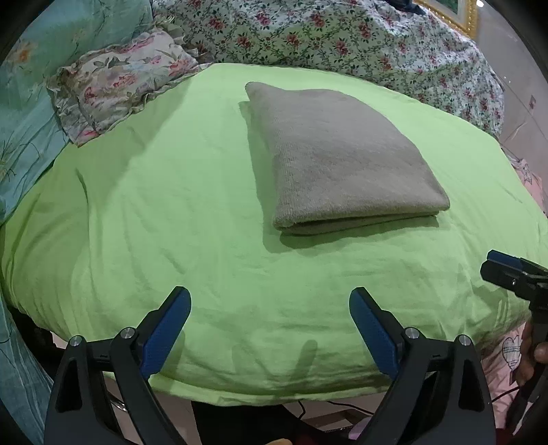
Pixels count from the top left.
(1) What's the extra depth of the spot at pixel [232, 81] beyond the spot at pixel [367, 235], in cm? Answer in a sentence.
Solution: In this image, the spot at pixel [232, 81] is behind the spot at pixel [367, 235] by roughly 20.5cm.
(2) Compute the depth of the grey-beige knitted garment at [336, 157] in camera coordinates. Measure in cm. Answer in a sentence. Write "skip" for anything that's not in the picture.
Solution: From the lens, the grey-beige knitted garment at [336, 157] is about 19.0cm away.
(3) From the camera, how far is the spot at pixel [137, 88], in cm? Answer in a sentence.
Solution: The z-distance from the camera to the spot at pixel [137, 88] is 32.9cm.
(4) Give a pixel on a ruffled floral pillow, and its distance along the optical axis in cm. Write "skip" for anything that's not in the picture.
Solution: [116, 82], 28.4cm
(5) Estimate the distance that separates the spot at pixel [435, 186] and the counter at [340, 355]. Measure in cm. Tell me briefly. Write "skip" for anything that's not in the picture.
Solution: skip
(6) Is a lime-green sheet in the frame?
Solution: yes
